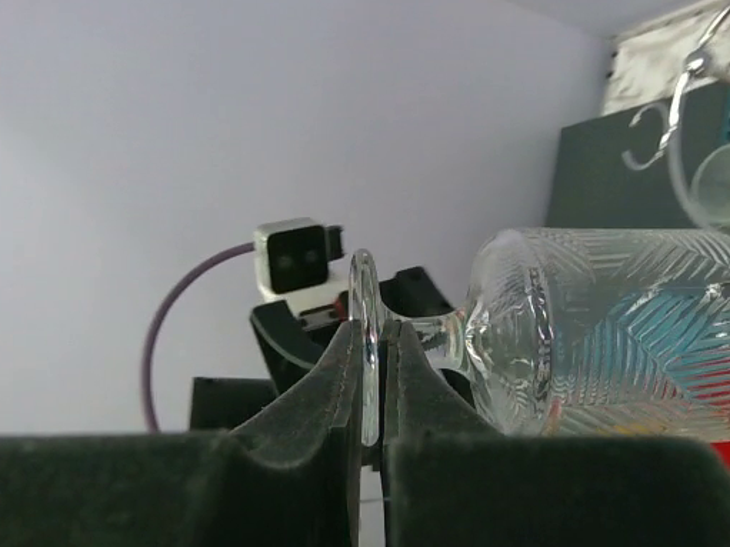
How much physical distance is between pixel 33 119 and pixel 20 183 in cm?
7.5

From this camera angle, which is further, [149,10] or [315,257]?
[149,10]

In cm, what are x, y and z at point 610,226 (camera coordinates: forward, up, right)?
(67.1, 5.8, 30.5)

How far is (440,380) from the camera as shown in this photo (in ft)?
0.32

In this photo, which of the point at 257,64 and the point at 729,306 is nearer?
the point at 729,306

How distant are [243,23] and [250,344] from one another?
41.0 cm

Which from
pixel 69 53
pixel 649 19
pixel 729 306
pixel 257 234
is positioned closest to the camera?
pixel 729 306

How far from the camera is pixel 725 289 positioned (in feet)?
0.46

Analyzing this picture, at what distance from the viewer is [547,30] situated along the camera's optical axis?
2.622 feet

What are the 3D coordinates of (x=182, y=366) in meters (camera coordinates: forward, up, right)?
(0.740, -0.119, -0.234)

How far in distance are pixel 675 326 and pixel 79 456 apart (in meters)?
0.14

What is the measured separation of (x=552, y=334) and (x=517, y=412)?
0.02 meters

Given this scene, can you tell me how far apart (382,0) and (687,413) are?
0.72 metres

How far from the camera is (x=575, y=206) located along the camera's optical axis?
747 mm

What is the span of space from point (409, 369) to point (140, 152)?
2.203ft

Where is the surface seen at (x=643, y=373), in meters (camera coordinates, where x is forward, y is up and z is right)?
(0.137, -0.025, 0.070)

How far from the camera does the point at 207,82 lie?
69.8cm

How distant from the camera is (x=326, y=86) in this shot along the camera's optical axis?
2.410 ft

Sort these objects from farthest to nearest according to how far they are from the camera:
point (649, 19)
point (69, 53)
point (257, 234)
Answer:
point (649, 19) > point (69, 53) > point (257, 234)

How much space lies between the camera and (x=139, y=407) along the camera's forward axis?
2.430 feet

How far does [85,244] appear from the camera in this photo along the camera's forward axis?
694 millimetres

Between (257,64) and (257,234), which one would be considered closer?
(257,234)

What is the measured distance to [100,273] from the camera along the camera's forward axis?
70.3cm
